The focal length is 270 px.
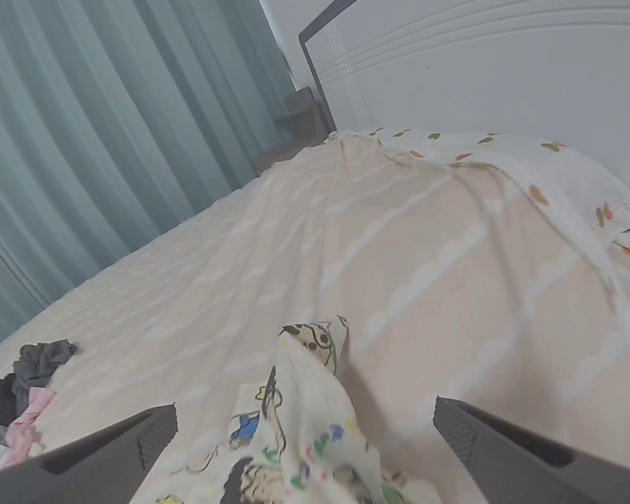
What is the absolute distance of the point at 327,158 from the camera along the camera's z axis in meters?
0.535

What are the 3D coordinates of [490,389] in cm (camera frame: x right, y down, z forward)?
(12.2, 9.1, 15.7)

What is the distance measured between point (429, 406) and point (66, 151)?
1.535 meters

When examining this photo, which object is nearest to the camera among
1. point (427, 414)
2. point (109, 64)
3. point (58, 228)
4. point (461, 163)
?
point (427, 414)

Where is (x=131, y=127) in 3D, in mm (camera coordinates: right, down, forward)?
(-812, -574, 1027)

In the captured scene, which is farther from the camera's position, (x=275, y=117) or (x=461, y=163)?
(x=275, y=117)

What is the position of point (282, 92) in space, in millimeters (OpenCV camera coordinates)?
(-156, -812, 1287)

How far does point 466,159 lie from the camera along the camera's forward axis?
0.276 meters

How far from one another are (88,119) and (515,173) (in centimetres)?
147.4

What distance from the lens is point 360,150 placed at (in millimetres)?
495

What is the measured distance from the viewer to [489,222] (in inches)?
8.45

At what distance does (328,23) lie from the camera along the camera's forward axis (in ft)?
2.291

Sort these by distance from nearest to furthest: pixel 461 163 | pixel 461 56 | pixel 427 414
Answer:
pixel 427 414, pixel 461 163, pixel 461 56

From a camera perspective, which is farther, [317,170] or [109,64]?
[109,64]

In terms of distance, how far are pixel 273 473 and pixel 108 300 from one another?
2.447ft

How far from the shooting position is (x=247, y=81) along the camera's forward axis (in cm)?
120.7

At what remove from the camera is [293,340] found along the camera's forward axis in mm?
180

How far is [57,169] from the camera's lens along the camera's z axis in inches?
36.67

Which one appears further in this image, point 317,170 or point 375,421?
point 317,170

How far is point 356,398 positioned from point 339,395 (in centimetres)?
5.6

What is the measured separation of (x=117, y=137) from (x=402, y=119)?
117.5 cm

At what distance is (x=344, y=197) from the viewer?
34.8 centimetres

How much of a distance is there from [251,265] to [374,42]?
2.030 feet
